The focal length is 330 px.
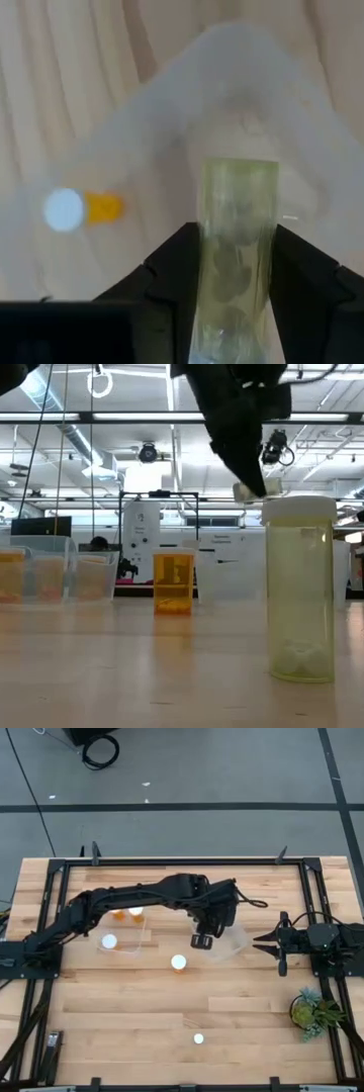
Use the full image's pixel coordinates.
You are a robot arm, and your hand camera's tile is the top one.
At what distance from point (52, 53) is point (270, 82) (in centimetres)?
17.6

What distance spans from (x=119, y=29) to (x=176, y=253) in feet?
0.761

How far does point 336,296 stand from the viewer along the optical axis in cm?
5.9

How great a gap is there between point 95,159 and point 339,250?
0.195 meters

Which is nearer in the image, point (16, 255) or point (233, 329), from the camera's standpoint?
point (233, 329)

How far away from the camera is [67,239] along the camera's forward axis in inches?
10.39

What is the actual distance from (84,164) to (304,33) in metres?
0.195

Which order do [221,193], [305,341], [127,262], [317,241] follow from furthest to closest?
[127,262] > [317,241] > [221,193] > [305,341]

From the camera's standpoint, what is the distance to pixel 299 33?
23.7 cm

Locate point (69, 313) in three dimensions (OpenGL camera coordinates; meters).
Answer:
(-0.012, -0.014, -0.036)

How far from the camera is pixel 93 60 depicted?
26.5 cm

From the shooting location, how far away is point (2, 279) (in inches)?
10.74

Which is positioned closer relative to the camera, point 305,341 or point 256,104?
point 305,341

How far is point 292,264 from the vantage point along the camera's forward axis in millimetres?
74

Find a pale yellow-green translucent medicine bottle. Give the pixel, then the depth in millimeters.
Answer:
(235, 242), 89 millimeters

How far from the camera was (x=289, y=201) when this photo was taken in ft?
0.768

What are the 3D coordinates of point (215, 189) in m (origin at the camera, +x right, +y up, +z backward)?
(0.009, -0.002, -0.090)

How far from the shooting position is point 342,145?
22.9 centimetres
